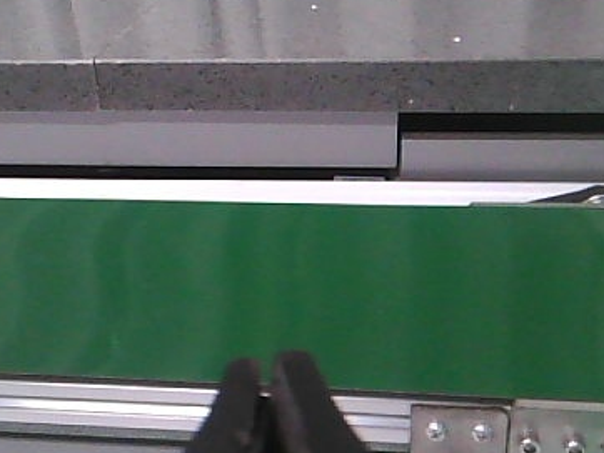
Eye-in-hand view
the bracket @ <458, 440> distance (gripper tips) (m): 0.196
